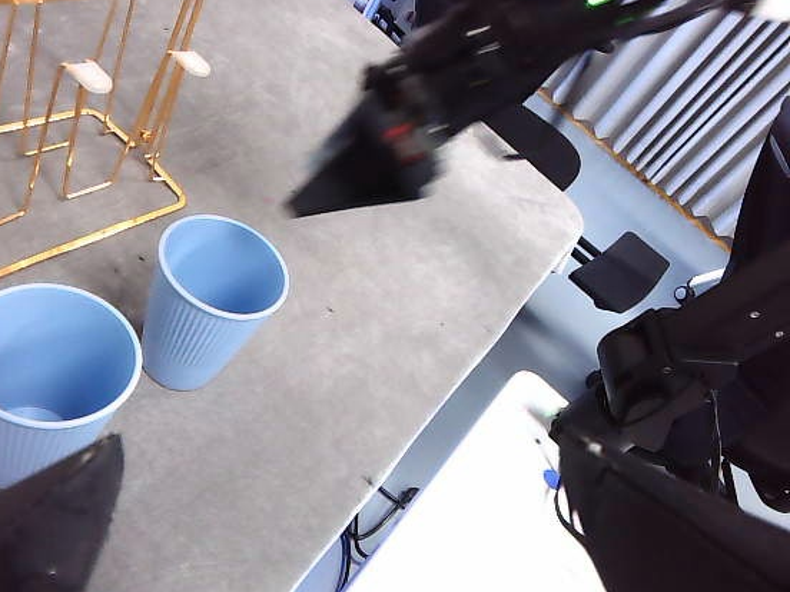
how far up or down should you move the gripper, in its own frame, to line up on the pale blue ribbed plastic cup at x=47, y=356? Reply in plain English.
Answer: You'd move 7.5 cm down.
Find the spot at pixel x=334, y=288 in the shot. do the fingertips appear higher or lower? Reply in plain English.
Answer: In the shot, the fingertips appear lower than the spot at pixel x=334, y=288.
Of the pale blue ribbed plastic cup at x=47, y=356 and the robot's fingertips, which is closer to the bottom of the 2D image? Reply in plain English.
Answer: The robot's fingertips are nearer the bottom of the 2D image than the pale blue ribbed plastic cup at x=47, y=356.
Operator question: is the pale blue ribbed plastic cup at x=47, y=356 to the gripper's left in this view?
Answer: yes
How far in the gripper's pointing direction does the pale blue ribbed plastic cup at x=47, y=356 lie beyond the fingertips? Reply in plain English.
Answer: About 22.2 cm.
